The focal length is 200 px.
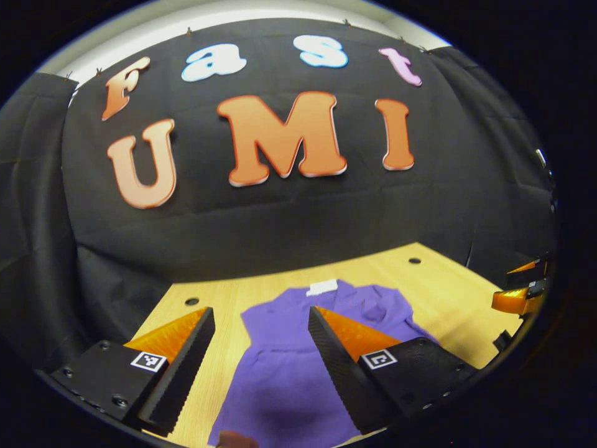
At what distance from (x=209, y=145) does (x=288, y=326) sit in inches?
25.56

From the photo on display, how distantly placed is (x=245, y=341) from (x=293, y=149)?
63.8cm

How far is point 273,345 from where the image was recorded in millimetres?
385

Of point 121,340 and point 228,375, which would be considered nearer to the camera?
point 228,375

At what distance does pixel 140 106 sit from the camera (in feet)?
1.436

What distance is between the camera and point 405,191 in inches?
28.79

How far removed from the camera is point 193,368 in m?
0.068

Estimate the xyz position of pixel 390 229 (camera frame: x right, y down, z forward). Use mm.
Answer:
(411, 27, 815)

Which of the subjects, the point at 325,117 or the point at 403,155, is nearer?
the point at 325,117

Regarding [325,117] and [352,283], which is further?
[352,283]

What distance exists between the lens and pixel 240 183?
0.589 m

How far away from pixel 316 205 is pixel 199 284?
0.608 meters

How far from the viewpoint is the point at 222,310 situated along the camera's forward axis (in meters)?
0.563

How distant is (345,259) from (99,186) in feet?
3.635

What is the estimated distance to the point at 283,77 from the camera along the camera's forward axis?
1.616 feet

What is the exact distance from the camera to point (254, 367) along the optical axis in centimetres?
31.5

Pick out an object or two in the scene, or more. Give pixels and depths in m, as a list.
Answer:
- garment (291, 373): 0.299 m

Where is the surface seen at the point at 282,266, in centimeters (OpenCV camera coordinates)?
(-6.2, 18.8, 76.9)
